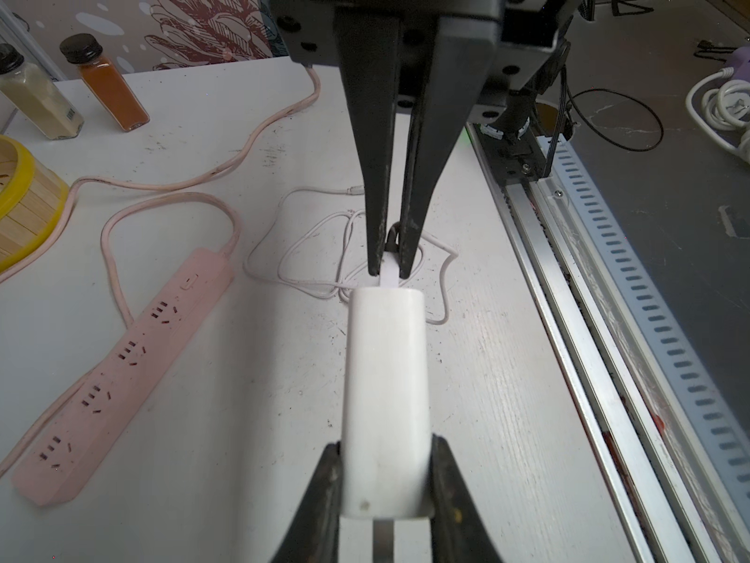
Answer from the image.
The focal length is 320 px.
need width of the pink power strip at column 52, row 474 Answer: Approx. 50 millimetres
